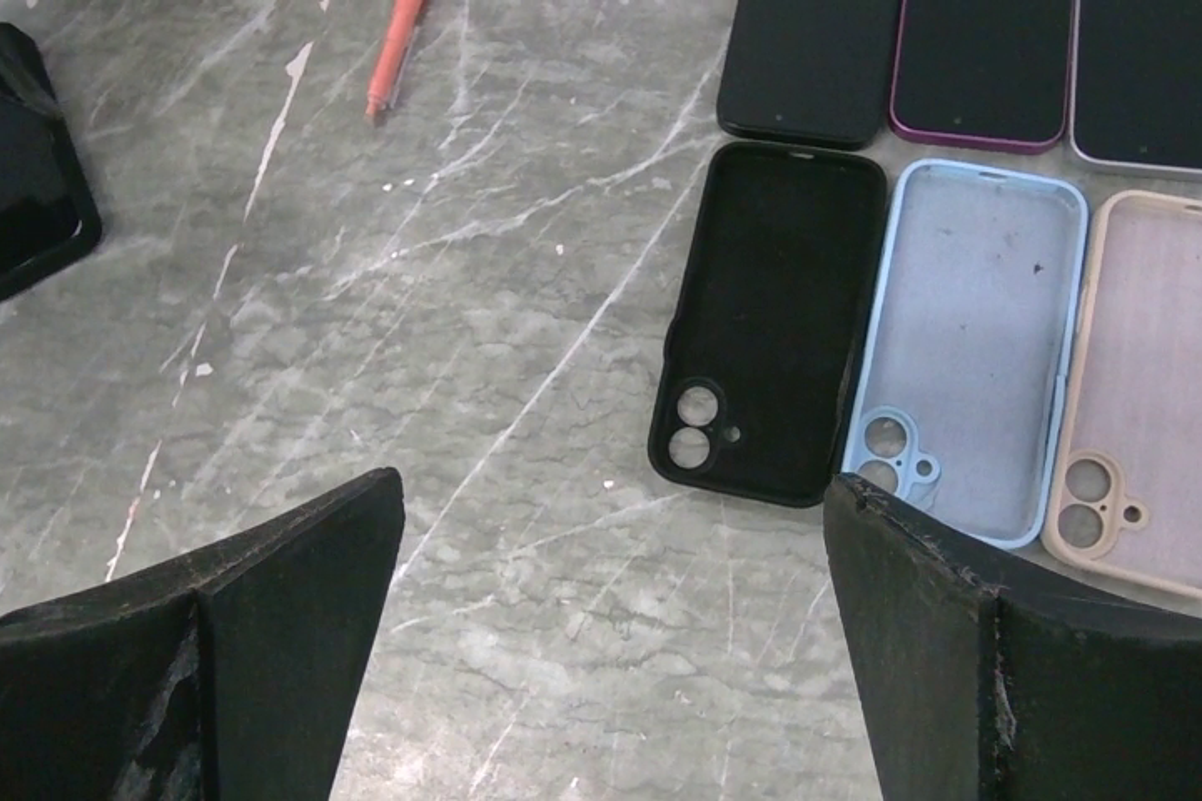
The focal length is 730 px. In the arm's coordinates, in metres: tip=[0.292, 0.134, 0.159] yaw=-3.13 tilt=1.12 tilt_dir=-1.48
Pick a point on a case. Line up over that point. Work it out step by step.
Case: pixel (1176, 434)
Going straight down, the gripper lands at: (687, 531)
Offset right in the image ≈ 0.187 m
Offset up in the image ≈ 0.035 m
Image right, in the arm's axes = (cos(yaw), sin(yaw)) = (cos(-3.13), sin(-3.13)) = (-1.000, -0.012)
Image up, in the arm's axes = (-sin(yaw), cos(yaw)) = (0.012, -1.000)
Move = offset right × image right + offset up × image up = 0.187 × (-1.000, -0.012) + 0.035 × (0.012, -1.000) = (-0.187, -0.037) m
Goal = tip + move = (0.292, 0.134) + (-0.187, -0.037) = (0.105, 0.097) m
Length of the move = √((-0.187)² + (-0.037)²) = 0.191 m
Lined up already (within 0.02 m)? 0.191 ≥ 0.02, so no
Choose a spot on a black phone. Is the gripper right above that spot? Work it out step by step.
Black phone: pixel (802, 95)
Going straight down, the gripper lands at: (687, 531)
Offset right in the image ≈ 0.054 m
Offset up in the image ≈ 0.187 m
Image right, in the arm's axes = (cos(yaw), sin(yaw)) = (cos(-3.13), sin(-3.13)) = (-1.000, -0.012)
Image up, in the arm's axes = (-sin(yaw), cos(yaw)) = (0.012, -1.000)
Move = offset right × image right + offset up × image up = 0.054 × (-1.000, -0.012) + 0.187 × (0.012, -1.000) = (-0.052, -0.188) m
Goal = tip + move = (0.292, 0.134) + (-0.052, -0.188) = (0.240, -0.054) m
Length of the move = √((-0.052)² + (-0.188)²) = 0.195 m
Lined up (within 0.02 m)? 0.195 ≥ 0.02, so no
